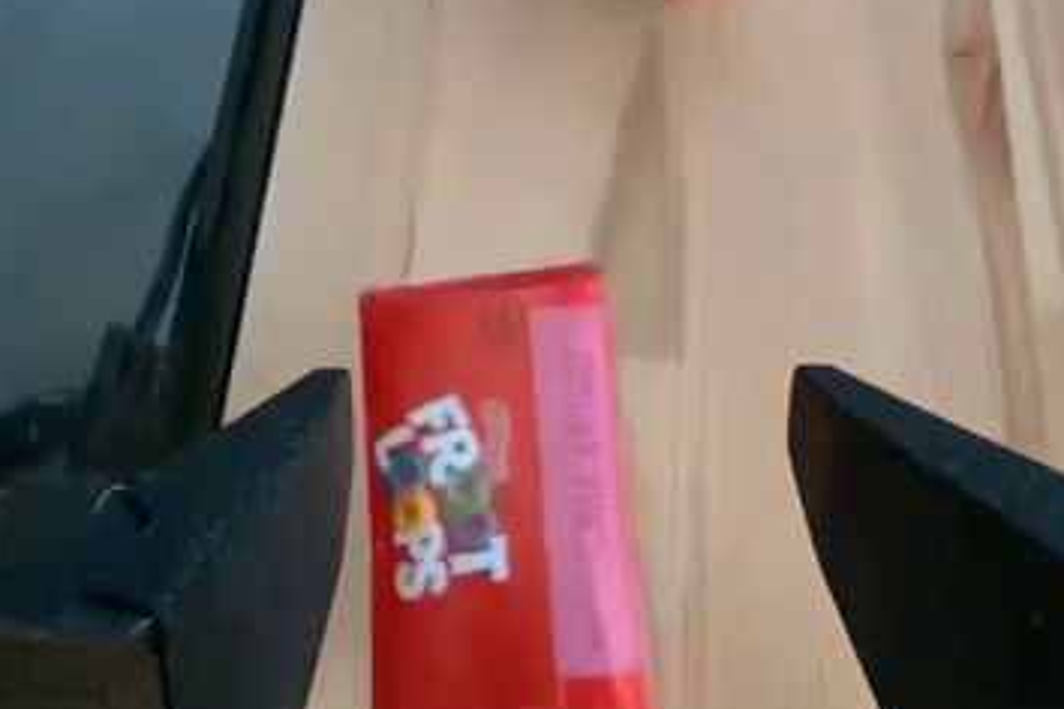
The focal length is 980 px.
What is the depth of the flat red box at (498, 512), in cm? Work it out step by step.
True span: about 3.9 cm
Endpoints: (367, 518), (626, 507)
Span in the image = sqrt((626 - 367)^2 + (518 - 507)^2) = 259 px
Depth = focal length * true span / span in the image = 980 * 3.9 / 259 = 14.8 cm
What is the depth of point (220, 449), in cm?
8.4
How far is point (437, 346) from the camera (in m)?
0.157
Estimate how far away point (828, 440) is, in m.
0.095
